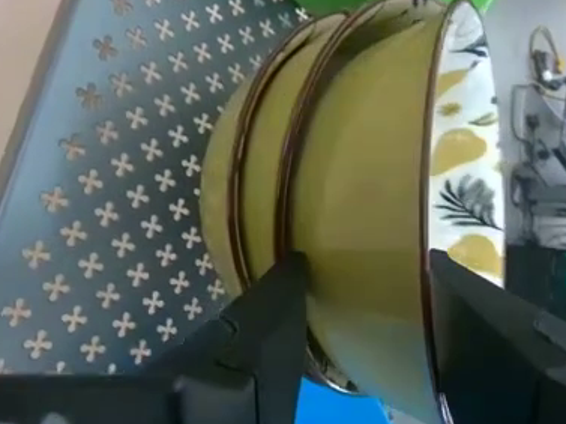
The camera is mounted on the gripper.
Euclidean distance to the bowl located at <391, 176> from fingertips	27 millimetres
